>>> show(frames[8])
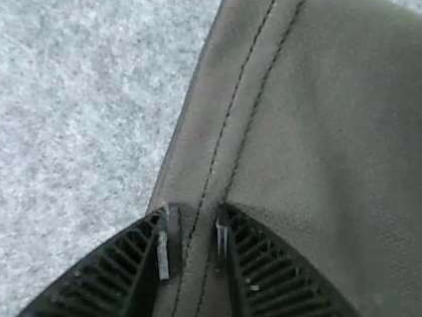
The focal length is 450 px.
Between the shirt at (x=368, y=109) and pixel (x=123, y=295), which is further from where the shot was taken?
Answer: the shirt at (x=368, y=109)
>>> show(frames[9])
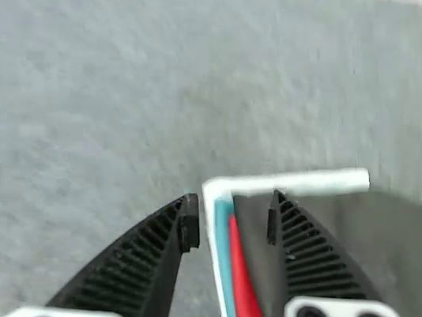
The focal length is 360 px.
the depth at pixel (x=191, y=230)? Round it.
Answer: approximately 12cm
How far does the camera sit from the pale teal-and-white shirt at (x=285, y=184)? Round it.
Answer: approximately 33cm
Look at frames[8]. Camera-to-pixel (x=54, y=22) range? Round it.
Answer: approximately 12cm
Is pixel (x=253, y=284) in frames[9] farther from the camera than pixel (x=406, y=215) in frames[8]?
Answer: yes
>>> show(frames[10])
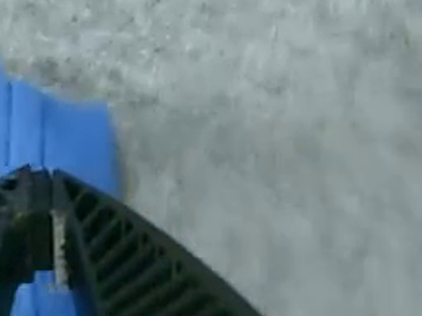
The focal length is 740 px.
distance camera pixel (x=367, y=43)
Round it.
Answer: approximately 19cm
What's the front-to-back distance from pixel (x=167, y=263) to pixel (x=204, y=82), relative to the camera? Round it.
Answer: approximately 7cm
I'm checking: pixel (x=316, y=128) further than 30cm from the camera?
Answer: no
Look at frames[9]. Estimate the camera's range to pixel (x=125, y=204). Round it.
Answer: approximately 27cm
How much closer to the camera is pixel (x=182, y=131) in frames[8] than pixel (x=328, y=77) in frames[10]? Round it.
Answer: 7cm
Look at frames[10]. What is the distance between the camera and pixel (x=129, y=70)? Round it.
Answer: approximately 17cm
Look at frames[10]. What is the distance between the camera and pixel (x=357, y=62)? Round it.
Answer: approximately 19cm
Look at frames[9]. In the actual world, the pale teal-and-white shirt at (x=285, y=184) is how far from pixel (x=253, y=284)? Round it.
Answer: approximately 10cm
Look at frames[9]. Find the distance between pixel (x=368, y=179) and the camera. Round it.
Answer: approximately 38cm
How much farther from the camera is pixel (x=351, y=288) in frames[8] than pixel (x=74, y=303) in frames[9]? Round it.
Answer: 5cm
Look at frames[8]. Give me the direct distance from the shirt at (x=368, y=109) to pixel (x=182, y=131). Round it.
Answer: approximately 5cm
